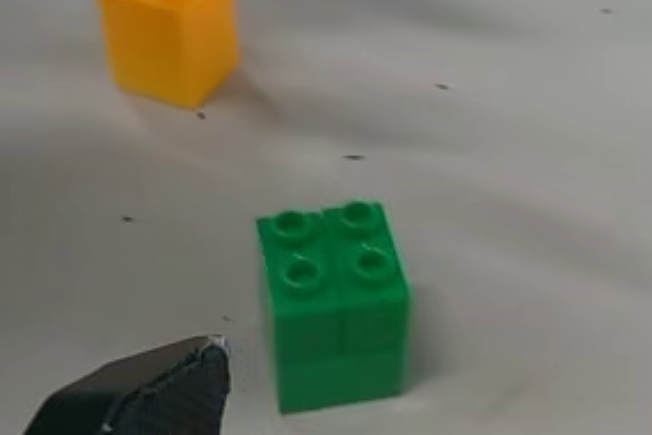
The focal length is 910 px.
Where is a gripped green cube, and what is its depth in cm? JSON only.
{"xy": [337, 289], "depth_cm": 19.7}
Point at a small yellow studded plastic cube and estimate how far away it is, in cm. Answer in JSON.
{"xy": [170, 14], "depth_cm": 26.4}
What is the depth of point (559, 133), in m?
0.30
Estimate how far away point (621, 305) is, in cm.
24.6
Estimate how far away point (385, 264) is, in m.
0.20
